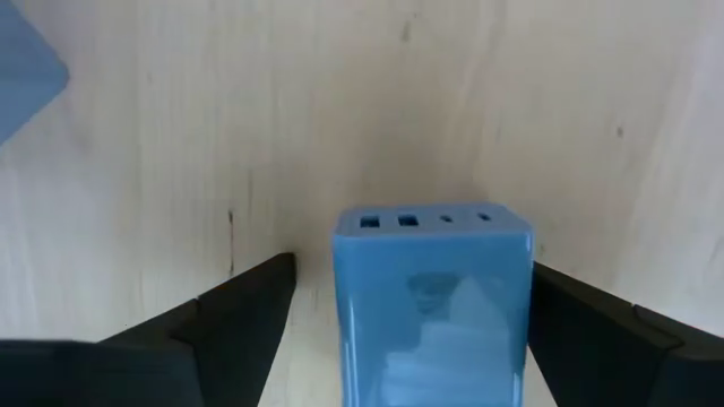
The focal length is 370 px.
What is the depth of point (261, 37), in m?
0.080
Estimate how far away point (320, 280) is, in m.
0.097
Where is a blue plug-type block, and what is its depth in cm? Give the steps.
Pixel: (433, 261)
Edges: (337, 305), (528, 305)
Size in the image = 528 − 337 = 191 px
Actual size ≈ 4.0 cm
Depth = focal length × actual size ÷ size in the image = 370 × 4.0 ÷ 191 = 7.7 cm
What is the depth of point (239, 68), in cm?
8.2
